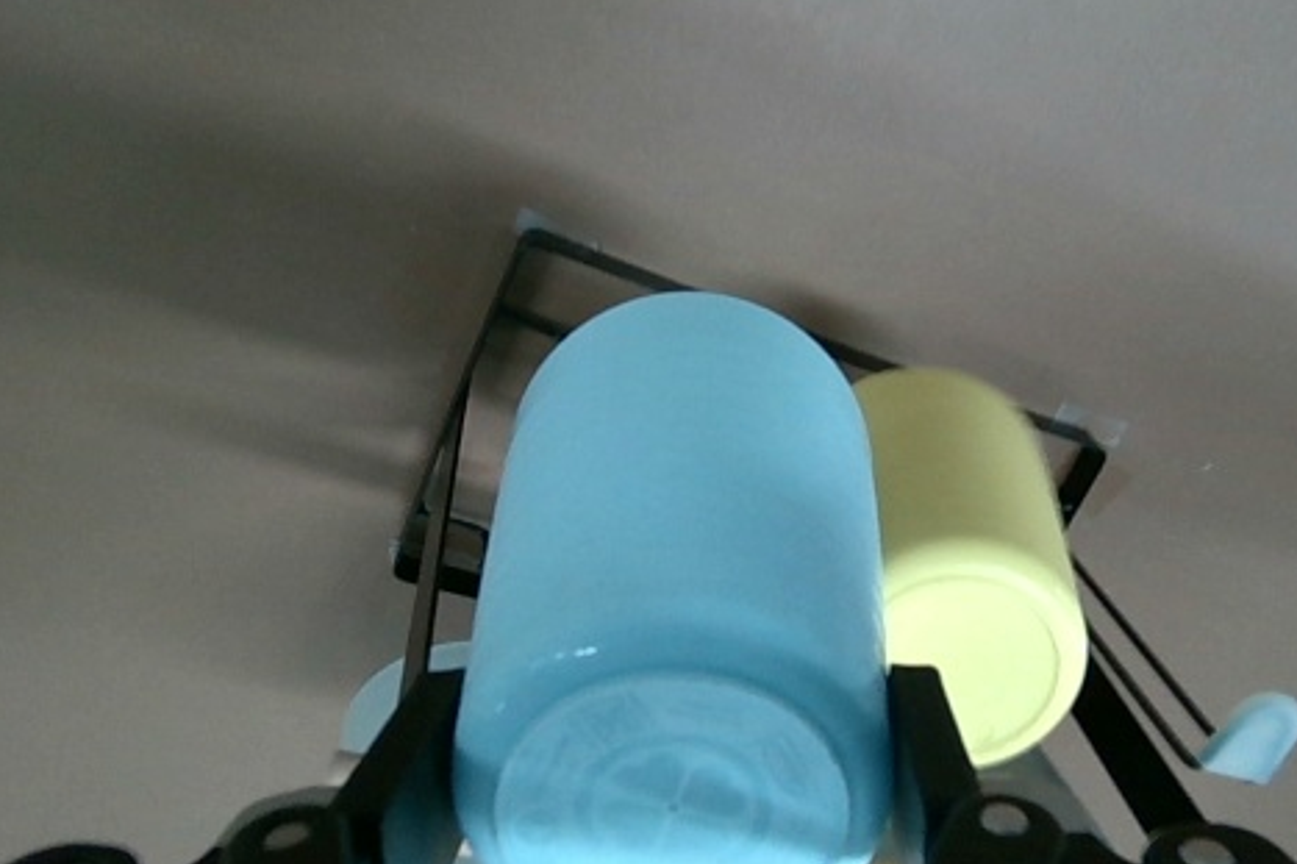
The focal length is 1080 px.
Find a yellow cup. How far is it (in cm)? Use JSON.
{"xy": [976, 562], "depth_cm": 23.6}
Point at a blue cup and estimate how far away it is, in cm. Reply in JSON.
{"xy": [667, 659], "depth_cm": 12.6}
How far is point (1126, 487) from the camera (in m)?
0.427
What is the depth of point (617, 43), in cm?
32.6
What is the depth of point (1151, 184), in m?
0.378
